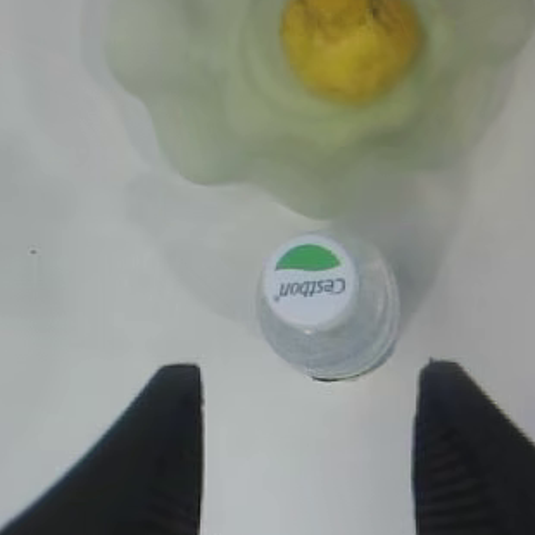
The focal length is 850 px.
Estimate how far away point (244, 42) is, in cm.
48.7
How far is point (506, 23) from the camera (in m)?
0.437
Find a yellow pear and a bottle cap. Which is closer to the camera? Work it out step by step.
Yellow pear: at (349, 30), depth ≈ 41.5 cm
Bottle cap: at (311, 276), depth ≈ 27.8 cm
Compare the depths: 27.8 < 41.5
Closer to the camera: bottle cap
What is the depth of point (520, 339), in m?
0.438
